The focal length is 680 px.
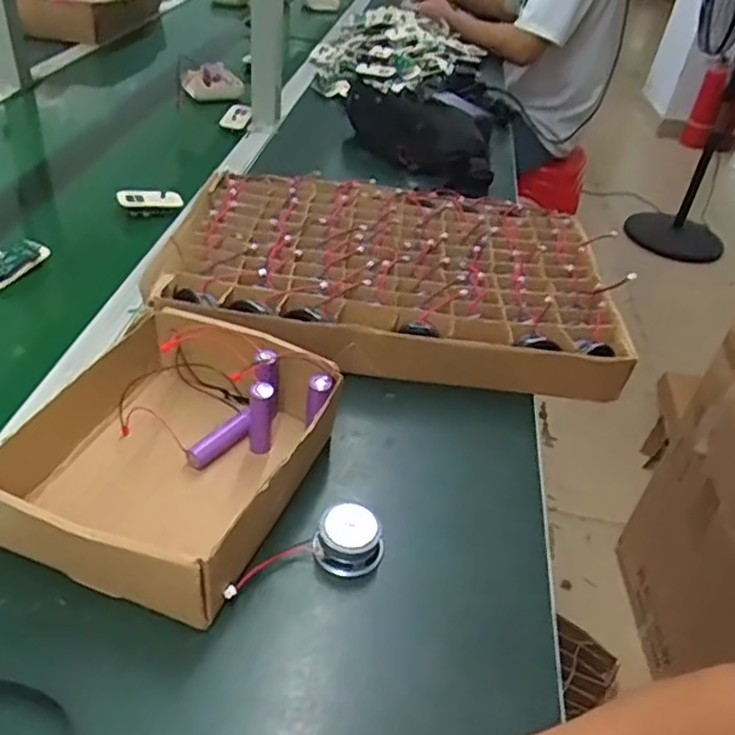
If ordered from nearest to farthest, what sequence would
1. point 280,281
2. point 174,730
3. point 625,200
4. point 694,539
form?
point 174,730 → point 280,281 → point 694,539 → point 625,200

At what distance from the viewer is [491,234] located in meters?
0.786

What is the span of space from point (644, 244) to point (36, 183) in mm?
1899

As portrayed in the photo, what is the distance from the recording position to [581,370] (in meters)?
0.625

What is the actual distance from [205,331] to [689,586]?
94.6cm

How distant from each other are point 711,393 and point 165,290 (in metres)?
0.865

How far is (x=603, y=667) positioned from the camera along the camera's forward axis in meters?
1.186

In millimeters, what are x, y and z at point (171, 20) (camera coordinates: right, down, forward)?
(-508, -902, 1766)

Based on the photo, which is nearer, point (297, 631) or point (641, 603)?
point (297, 631)

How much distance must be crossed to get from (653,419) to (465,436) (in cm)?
117.9

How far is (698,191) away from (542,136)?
0.982 m

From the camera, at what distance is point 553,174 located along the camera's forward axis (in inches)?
68.93

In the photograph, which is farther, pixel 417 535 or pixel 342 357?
pixel 342 357

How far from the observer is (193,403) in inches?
23.30

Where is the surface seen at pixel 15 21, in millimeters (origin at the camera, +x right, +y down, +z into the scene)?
(-560, -550, 1080)

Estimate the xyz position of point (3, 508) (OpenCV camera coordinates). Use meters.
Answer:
(-0.224, 0.087, 0.417)

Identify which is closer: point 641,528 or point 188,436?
point 188,436

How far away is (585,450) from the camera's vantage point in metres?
1.584

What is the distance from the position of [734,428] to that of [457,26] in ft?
3.779

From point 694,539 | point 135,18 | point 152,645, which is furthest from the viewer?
point 135,18

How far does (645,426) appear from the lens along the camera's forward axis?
5.315ft

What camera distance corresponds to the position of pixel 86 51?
131.1cm

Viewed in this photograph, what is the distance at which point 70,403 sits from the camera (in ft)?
1.626
